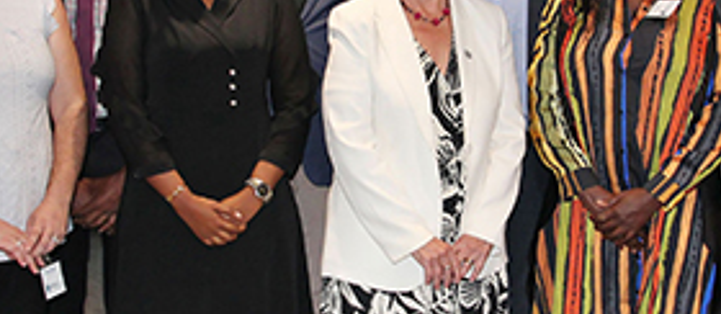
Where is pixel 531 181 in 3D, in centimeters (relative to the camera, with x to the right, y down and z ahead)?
(52, 7, 321)

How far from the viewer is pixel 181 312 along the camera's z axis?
2.92 metres

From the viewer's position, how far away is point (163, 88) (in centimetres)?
286

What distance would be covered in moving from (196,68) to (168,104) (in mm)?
122

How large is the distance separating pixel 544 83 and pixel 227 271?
1001 millimetres

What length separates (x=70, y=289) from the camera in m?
3.36

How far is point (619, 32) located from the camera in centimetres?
278

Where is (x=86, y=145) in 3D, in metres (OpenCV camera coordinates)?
(-0.78, -0.04, 3.11)

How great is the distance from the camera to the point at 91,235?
11.5 feet

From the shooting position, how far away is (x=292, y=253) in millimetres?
3000

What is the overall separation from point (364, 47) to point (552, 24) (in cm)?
54

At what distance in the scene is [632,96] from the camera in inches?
107

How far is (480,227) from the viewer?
2793mm

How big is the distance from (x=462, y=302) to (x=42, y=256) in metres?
1.13

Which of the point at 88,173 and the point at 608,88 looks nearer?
the point at 608,88

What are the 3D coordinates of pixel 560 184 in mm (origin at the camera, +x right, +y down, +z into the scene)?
(545, 74, 2876)

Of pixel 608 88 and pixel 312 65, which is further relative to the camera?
pixel 312 65

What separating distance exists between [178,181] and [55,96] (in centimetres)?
46

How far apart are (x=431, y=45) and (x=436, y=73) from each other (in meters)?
0.09

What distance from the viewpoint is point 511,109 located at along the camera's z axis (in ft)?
9.51
